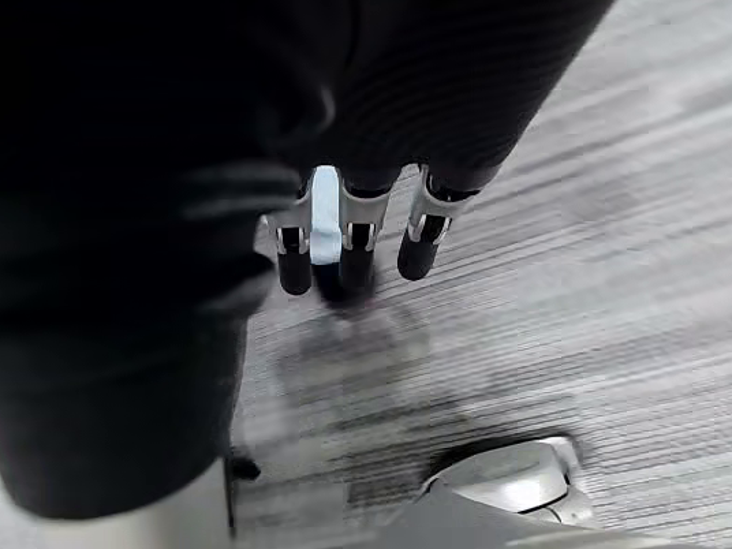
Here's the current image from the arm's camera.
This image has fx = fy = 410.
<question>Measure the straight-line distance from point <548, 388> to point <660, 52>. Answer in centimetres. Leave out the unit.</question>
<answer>46.7</answer>
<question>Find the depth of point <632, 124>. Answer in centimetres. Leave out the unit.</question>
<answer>57.4</answer>
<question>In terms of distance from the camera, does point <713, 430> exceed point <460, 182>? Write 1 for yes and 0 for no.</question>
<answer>1</answer>
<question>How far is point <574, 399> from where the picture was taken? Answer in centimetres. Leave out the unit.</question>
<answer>50.5</answer>
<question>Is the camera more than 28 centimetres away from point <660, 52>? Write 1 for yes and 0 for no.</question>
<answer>1</answer>
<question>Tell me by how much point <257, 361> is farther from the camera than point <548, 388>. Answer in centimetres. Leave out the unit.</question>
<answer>8.7</answer>
